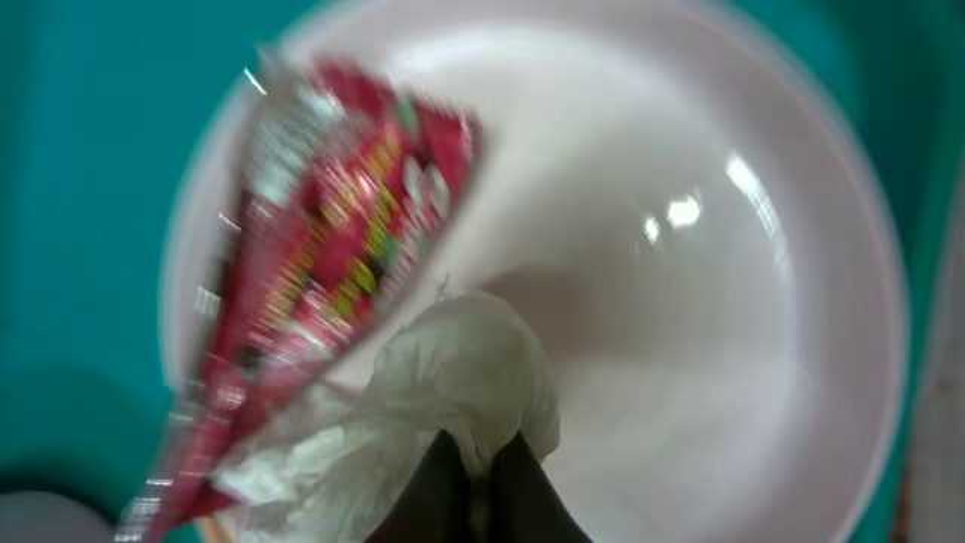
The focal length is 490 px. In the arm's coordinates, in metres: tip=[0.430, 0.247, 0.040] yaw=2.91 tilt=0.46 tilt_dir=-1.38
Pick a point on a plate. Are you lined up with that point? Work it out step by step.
Plate: at (671, 225)
Where the gripper would land: (506, 395)
Error right in the image ≈ 0.041 m
Error up in the image ≈ 0.047 m
Image right, in the arm's axes = (cos(yaw), sin(yaw)) = (cos(2.91), sin(2.91)) = (-0.973, 0.230)
Image up, in the arm's axes = (-sin(yaw), cos(yaw)) = (-0.230, -0.973)
Move = error right × image right + error up × image up = 0.041 × (-0.973, 0.230) + 0.047 × (-0.230, -0.973) = (-0.051, -0.036) m
Goal = tip + move = (0.430, 0.247) + (-0.051, -0.036) = (0.379, 0.211) m
Distance to move = √((-0.051)² + (-0.036)²) = 0.062 m
Lined up (within 0.02 m)? 0.062 ≥ 0.02, so no
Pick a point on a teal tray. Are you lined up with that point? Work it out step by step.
Teal tray: at (122, 67)
Where the gripper would land: (506, 395)
Error right in the image ≈ -0.132 m
Error up in the image ≈ 0.101 m
Image right, in the arm's axes = (cos(yaw), sin(yaw)) = (cos(2.91), sin(2.91)) = (-0.973, 0.230)
Image up, in the arm's axes = (-sin(yaw), cos(yaw)) = (-0.230, -0.973)
Move = error right × image right + error up × image up = -0.132 × (-0.973, 0.230) + 0.101 × (-0.230, -0.973) = (0.105, -0.129) m
Goal = tip + move = (0.430, 0.247) + (0.105, -0.129) = (0.535, 0.118) m
Distance to move = √(0.105² + (-0.129)²) = 0.166 m
Lined up (within 0.02 m)? 0.166 ≥ 0.02, so no
